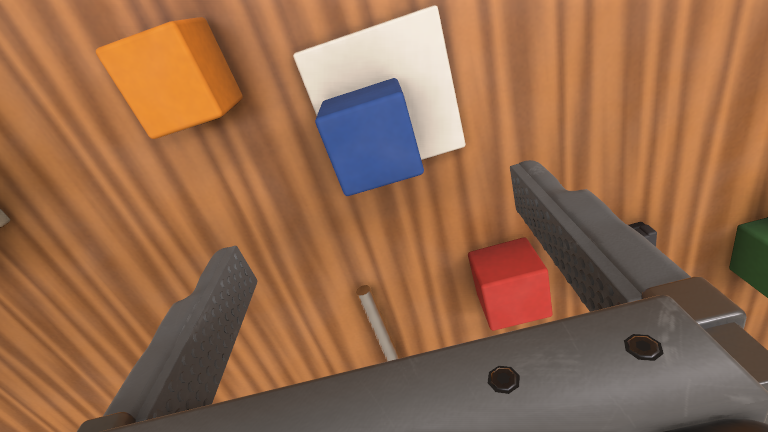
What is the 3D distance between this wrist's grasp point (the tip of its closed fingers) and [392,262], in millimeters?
205

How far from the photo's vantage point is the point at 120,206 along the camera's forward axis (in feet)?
1.031

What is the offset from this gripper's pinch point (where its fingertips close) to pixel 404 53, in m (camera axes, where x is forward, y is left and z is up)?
(0.104, -0.017, 0.114)

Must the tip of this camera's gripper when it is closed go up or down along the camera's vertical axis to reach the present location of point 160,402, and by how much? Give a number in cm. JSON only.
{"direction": "down", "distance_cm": 4.2}

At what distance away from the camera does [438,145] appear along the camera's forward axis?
0.292 meters

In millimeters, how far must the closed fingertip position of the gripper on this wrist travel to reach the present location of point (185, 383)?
82

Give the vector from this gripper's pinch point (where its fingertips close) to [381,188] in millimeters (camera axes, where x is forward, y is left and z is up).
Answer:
(162, -1, 27)

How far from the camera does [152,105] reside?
227 mm

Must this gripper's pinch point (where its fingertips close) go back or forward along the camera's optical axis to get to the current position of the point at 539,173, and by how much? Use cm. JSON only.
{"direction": "back", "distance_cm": 2.3}

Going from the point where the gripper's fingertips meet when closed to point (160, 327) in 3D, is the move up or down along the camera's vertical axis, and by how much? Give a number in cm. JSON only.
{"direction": "down", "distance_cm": 3.1}

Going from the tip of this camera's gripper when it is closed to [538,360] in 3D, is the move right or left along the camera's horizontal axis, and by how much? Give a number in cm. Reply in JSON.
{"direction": "right", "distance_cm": 2.7}

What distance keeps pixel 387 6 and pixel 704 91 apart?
24.5cm

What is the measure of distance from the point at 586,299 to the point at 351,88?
0.701ft

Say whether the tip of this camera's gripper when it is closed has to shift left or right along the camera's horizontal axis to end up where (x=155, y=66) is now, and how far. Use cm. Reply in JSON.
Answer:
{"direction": "left", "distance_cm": 12.5}

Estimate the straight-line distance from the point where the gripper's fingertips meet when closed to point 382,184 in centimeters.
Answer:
10.2

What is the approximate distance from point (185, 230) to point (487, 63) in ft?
0.909

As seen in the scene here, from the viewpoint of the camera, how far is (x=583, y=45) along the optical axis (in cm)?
26.8

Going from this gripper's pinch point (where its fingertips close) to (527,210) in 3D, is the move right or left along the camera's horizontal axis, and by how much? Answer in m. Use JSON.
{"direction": "right", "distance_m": 0.053}

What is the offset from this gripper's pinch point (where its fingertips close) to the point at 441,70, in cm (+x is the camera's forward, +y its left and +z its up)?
(11.0, -4.3, 10.5)

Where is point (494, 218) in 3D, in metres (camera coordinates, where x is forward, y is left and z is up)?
(0.337, -0.097, -0.002)
